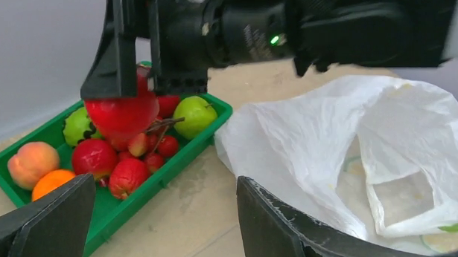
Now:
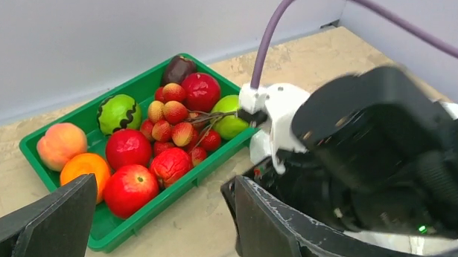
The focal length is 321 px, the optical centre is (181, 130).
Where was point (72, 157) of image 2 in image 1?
[43, 176]
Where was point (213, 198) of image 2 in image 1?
[185, 198]
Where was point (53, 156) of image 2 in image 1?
[25, 175]
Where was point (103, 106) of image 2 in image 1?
[66, 119]
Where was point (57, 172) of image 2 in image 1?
[29, 191]
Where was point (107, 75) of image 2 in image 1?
[70, 91]
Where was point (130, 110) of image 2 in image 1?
[92, 121]
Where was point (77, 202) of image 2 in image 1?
on the gripper
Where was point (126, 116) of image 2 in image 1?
[89, 128]
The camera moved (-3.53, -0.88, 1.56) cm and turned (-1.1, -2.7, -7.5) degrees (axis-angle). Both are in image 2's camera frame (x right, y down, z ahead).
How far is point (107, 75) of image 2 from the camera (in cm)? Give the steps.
Match in image 1: (70, 91)
Lens distortion: small
Corrected for the turn = (70, 91) rotated by (1.1, 2.7, 7.5) degrees = (93, 72)
Disparity in x = 93 - 107 = -14 px
Pixels from centre = 93 - 181 = -88 px
Depth = (focal length * move right - pixels from centre * move ahead) / disparity = (321 * (-3.53) - (-88) * 1.56) / (-14) = (-1133.13 - (-137.28)) / (-14) = -995.85 / (-14) = 71.1 cm
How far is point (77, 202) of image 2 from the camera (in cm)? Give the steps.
Match in image 1: it moves with the camera, so can't triangulate
Depth ≈ 12.0 cm
